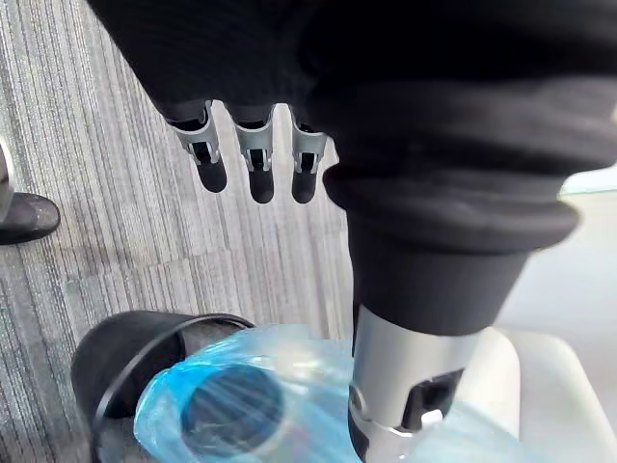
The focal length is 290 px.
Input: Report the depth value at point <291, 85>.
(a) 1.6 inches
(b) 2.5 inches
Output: (b)
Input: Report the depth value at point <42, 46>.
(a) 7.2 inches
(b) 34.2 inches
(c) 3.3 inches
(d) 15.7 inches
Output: (d)
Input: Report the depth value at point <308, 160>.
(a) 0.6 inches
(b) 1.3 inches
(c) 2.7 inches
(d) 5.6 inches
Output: (d)
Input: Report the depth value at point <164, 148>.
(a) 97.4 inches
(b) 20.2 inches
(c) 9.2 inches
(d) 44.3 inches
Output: (b)
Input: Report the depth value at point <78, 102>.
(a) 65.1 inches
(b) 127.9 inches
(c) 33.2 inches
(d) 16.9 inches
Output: (d)
